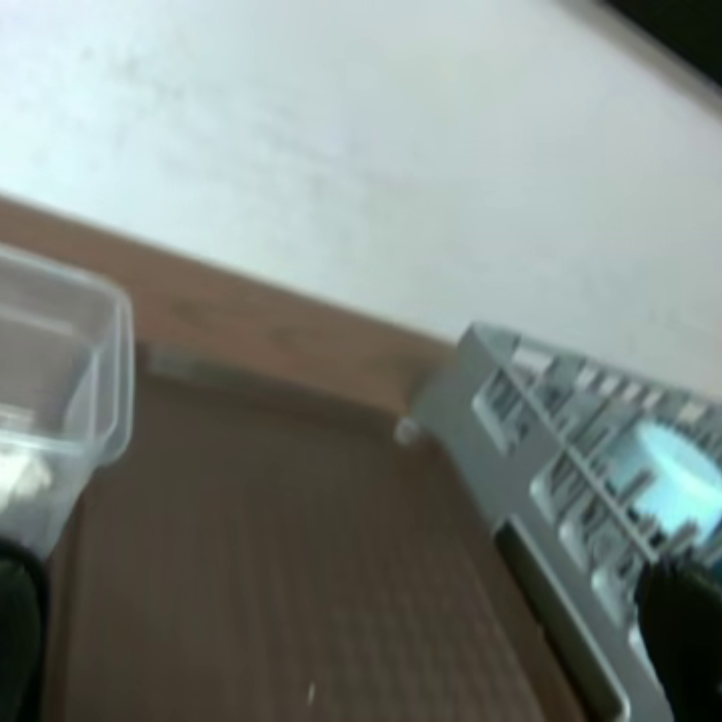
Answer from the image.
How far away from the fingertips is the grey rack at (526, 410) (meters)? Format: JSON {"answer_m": 0.425}
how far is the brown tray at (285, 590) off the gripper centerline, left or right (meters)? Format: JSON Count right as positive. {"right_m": -0.027}
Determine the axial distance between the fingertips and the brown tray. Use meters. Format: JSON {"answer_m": 0.201}
